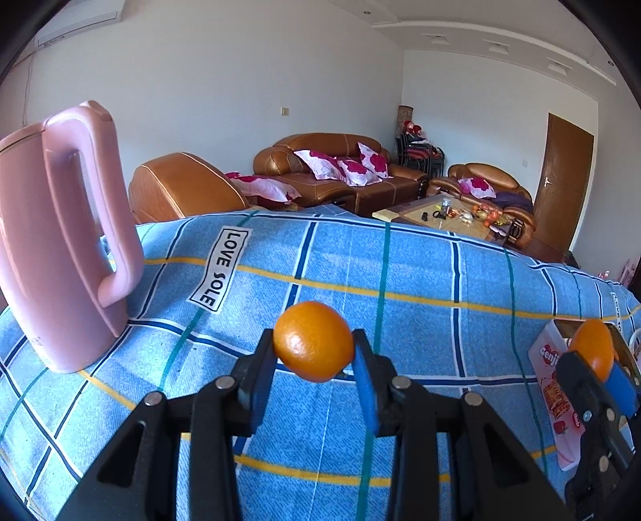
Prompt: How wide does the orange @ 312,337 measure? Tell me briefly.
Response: The orange @ 312,337: about 33 millimetres.

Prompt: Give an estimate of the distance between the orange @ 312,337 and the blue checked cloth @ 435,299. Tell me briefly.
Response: That's roughly 163 millimetres.

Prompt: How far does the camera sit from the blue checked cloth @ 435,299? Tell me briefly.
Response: I'd estimate 214 millimetres.

